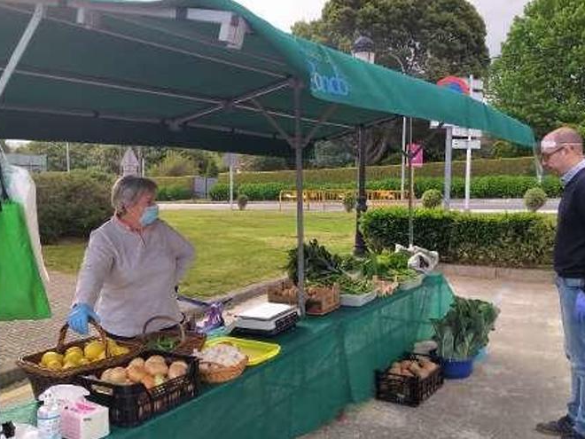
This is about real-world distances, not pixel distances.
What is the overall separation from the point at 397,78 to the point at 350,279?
6.26 feet

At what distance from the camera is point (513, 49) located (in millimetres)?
41075

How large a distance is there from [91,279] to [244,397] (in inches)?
40.3

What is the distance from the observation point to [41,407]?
2438 mm

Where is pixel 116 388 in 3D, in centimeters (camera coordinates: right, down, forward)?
(-74, 71, 257)

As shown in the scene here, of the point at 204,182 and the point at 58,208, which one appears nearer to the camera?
the point at 58,208

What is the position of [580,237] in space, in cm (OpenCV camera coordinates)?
(178, 11, 370)

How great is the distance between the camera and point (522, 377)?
5.35 meters

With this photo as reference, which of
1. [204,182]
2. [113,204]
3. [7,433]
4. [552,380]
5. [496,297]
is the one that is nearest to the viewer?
[7,433]

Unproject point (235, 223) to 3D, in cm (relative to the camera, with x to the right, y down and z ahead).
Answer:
(-210, 16, 2241)

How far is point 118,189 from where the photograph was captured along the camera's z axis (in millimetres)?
3484

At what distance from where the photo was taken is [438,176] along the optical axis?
37656 mm

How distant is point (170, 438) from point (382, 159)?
44.6 metres

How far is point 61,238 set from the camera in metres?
15.2

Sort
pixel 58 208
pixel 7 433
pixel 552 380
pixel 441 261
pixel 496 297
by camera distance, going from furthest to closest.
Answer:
pixel 58 208
pixel 441 261
pixel 496 297
pixel 552 380
pixel 7 433

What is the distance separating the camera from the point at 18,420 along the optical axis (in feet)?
8.62

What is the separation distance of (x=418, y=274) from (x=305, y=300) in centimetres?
190

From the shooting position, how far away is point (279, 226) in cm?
2110

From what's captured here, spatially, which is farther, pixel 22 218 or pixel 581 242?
pixel 581 242

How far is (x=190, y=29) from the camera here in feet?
9.47

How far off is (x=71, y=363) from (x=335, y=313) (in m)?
2.20

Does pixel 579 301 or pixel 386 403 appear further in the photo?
pixel 386 403

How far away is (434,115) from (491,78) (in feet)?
140
